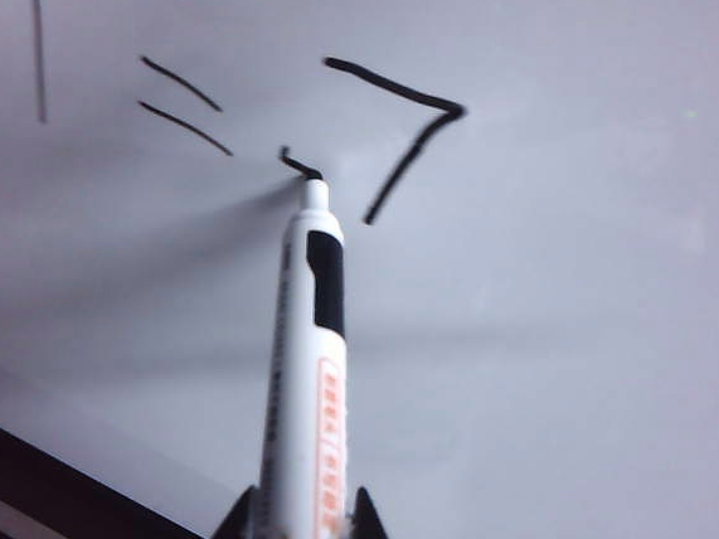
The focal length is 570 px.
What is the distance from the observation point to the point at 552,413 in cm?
18.2

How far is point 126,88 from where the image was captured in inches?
6.56

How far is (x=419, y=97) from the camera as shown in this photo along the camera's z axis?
0.442 ft

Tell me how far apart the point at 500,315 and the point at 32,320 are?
0.226 meters

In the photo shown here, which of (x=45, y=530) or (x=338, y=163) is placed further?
(x=45, y=530)

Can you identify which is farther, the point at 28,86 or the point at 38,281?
the point at 38,281

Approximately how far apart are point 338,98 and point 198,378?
0.156m

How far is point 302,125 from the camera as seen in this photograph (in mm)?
152

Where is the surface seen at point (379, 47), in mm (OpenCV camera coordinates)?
(5, -51, 131)

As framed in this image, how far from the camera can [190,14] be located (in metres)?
0.144

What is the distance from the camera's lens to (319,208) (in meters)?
0.141

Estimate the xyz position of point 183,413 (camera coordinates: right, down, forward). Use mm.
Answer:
(-85, 70, 278)

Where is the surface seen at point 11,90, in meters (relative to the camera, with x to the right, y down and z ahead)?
(-0.111, -0.057, 0.185)

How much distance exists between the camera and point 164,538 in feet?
1.224

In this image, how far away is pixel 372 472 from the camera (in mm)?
246

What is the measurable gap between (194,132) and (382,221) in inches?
2.38

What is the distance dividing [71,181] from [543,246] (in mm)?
159

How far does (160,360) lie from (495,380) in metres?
0.150

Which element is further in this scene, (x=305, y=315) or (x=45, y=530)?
(x=45, y=530)

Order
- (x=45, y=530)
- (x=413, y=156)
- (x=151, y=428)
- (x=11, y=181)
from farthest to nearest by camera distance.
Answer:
(x=45, y=530) > (x=151, y=428) > (x=11, y=181) > (x=413, y=156)

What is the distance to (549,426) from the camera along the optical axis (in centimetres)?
18.7

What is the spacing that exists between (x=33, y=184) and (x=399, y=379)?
5.92 inches

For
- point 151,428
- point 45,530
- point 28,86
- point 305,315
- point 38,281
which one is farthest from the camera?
point 45,530
